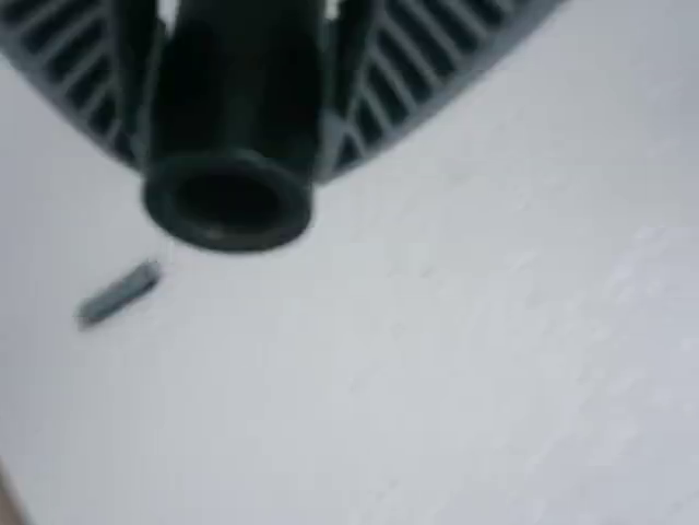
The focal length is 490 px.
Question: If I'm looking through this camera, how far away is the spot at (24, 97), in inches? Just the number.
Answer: 9.1

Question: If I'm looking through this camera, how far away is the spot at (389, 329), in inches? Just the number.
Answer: 11.3

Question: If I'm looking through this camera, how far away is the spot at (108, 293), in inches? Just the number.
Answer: 10.0

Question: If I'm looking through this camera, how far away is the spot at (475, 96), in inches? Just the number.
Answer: 10.9

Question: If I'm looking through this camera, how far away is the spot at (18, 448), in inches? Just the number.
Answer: 10.1

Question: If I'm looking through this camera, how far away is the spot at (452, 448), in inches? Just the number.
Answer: 12.0

